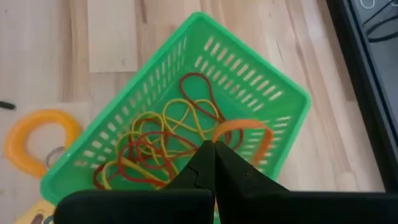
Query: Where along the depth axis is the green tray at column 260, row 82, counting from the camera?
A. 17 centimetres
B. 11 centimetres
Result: A. 17 centimetres
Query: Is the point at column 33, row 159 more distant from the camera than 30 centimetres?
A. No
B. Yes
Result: A. No
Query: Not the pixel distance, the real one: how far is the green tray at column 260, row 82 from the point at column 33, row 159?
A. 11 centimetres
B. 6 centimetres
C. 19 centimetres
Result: C. 19 centimetres
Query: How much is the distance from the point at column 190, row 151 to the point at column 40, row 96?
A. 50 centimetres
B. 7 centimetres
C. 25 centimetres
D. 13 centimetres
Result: D. 13 centimetres
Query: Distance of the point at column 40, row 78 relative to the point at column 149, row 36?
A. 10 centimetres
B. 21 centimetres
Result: A. 10 centimetres
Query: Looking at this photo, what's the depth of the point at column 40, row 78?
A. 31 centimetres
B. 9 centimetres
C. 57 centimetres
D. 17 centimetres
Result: D. 17 centimetres
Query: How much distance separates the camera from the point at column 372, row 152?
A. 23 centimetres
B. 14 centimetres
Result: A. 23 centimetres
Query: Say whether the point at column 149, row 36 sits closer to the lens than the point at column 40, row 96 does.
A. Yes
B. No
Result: B. No
